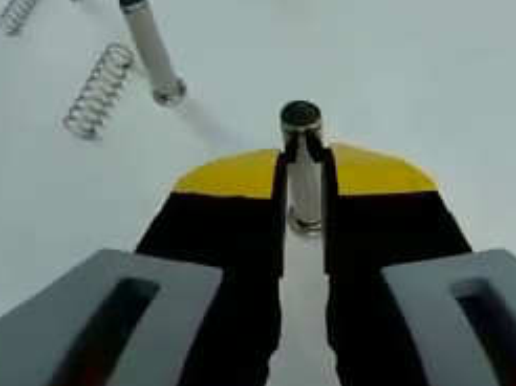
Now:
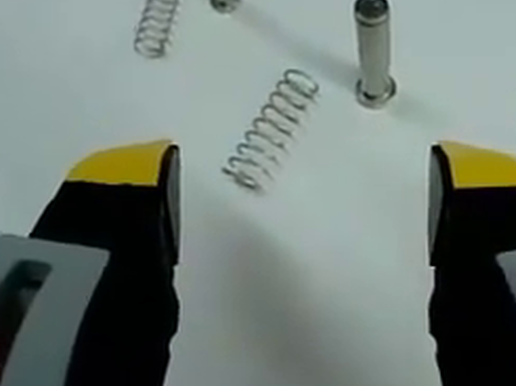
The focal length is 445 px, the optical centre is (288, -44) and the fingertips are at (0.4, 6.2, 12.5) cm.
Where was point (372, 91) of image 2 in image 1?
[305, 219]
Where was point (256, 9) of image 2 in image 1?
[199, 106]
